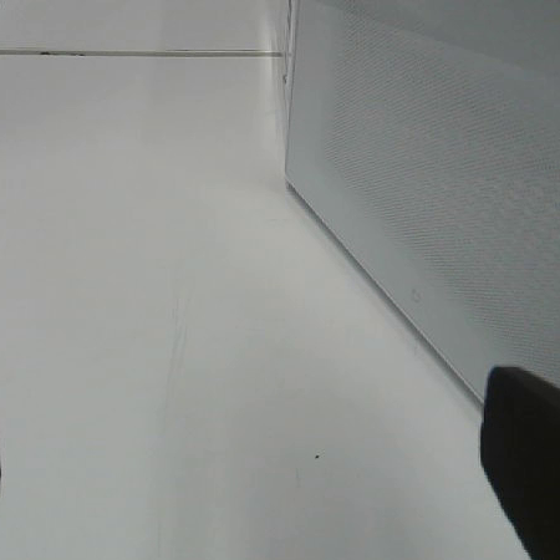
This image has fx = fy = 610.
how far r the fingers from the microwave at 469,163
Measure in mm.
256 millimeters
